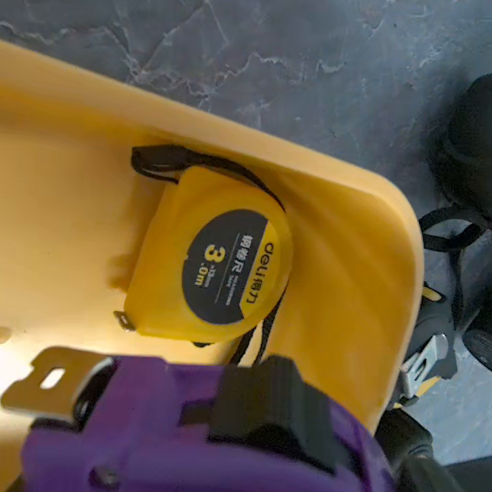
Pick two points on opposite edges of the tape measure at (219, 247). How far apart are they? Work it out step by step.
True span ~ 5.5 cm
Edge pixels: (143, 240), (291, 254)
Span in pixels = sqrt((291 - 143)**2 + (254 - 240)**2) = 149 px
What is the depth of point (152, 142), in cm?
16.2
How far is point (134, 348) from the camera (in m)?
0.186
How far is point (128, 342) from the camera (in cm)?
18.5
